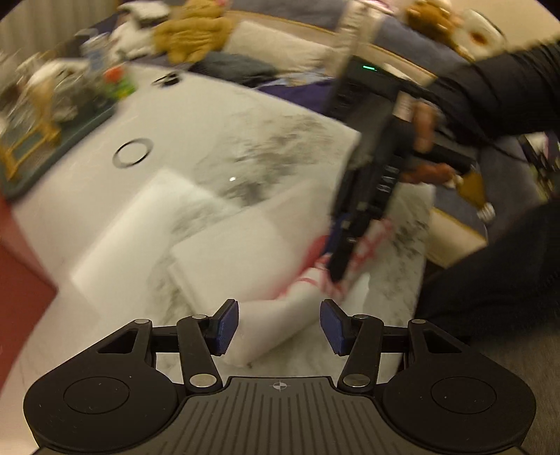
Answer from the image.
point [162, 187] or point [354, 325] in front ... Point [354, 325]
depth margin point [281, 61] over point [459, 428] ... 95.1 centimetres
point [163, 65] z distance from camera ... 105.9 centimetres
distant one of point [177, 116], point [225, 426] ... Point [177, 116]
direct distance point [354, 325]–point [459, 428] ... 6.4 centimetres
